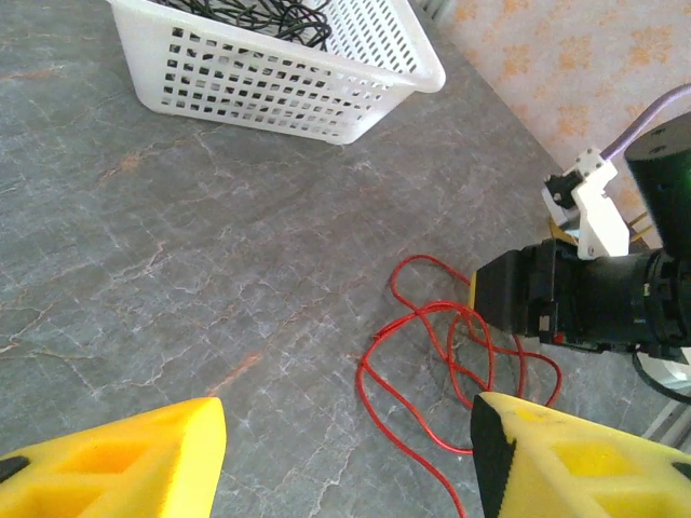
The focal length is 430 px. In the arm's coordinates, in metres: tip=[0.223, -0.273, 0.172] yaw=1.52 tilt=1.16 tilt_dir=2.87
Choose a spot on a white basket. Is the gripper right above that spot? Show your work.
White basket: pixel (198, 67)
Where the gripper would land: (203, 509)
Error right in the picture: about -0.067 m
Error up in the picture: about 0.251 m
Picture right, in the arm's axes = (cos(yaw), sin(yaw)) = (cos(1.52), sin(1.52)) = (0.051, 0.999)
Picture up, in the arm's axes = (-sin(yaw), cos(yaw)) = (-0.999, 0.051)
Move = error right * picture right + error up * picture up = -0.067 * (0.051, 0.999) + 0.251 * (-0.999, 0.051) = (-0.254, -0.054) m
New position = tip + move = (0.223, -0.273) + (-0.254, -0.054) = (-0.031, -0.327) m
Length of the move = sqrt((-0.254)^2 + (-0.054)^2) = 0.260 m
Lined up (within 0.02 m)? 0.260 >= 0.02, so no
